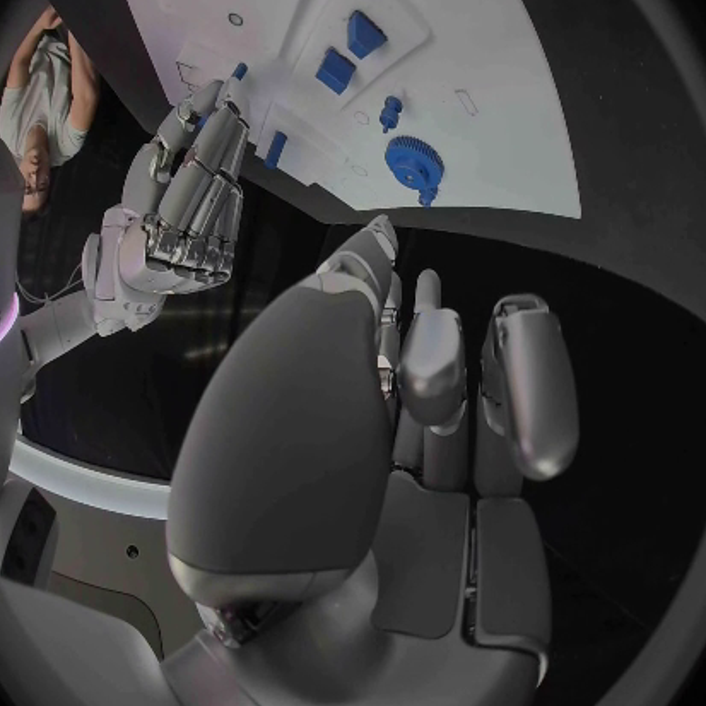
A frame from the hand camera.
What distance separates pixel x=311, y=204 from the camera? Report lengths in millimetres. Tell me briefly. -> Depth: 541 millimetres.
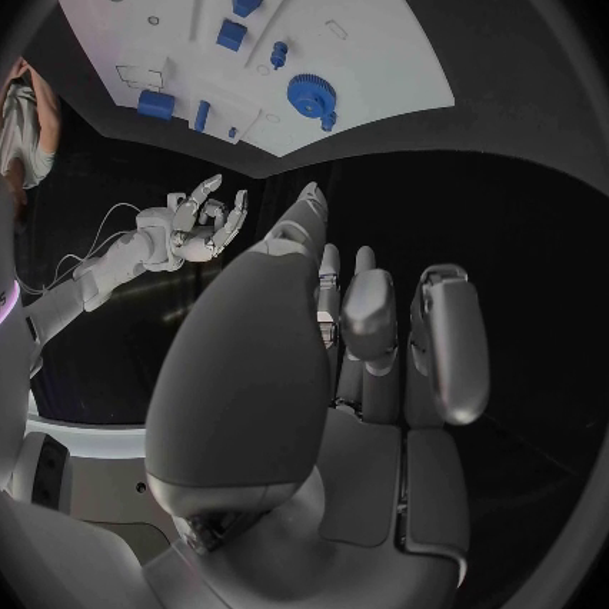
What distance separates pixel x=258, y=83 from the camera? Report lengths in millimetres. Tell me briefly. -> Depth: 176 millimetres.
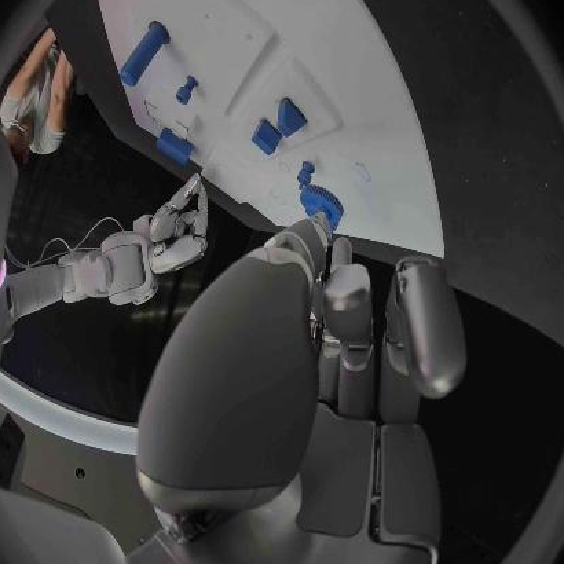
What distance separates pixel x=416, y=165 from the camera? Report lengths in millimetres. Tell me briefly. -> Depth: 111 millimetres.
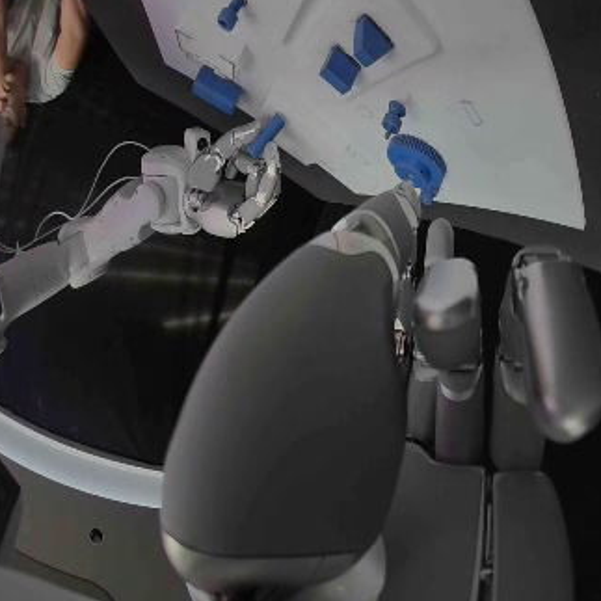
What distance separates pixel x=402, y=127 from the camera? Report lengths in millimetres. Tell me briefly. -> Depth: 185 millimetres.
